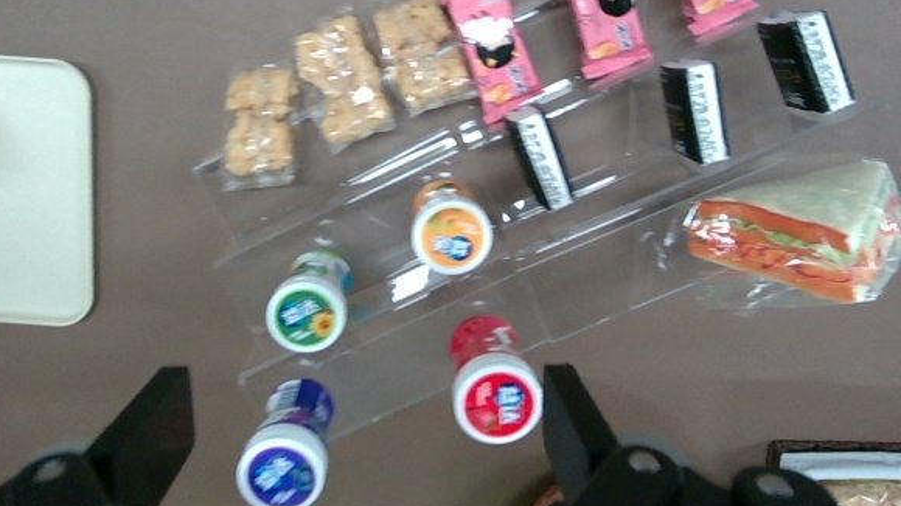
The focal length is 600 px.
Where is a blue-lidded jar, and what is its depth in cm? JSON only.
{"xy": [281, 471], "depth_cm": 37.8}
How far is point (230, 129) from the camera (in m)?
0.58
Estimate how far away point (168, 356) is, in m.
0.62
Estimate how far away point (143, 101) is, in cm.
57.7
